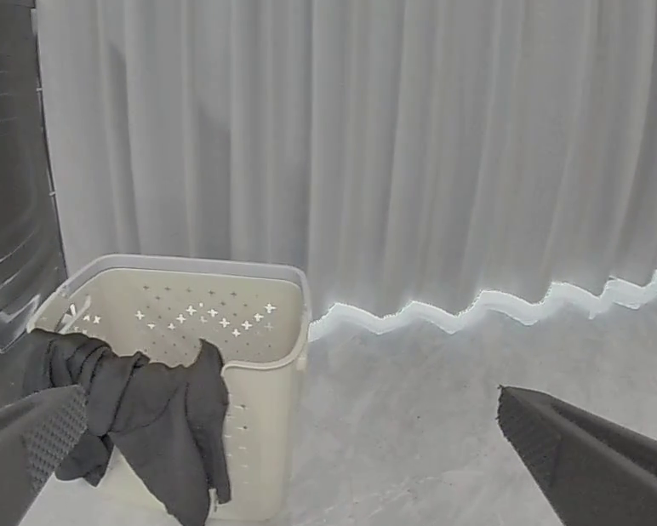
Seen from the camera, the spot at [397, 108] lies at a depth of 93.9 cm.
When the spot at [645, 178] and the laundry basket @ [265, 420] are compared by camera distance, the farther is the spot at [645, 178].
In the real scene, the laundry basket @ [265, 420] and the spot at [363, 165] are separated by 63.1 cm, point to point.
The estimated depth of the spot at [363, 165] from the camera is 99.9 cm.
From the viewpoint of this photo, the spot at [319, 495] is 73.9 cm away.
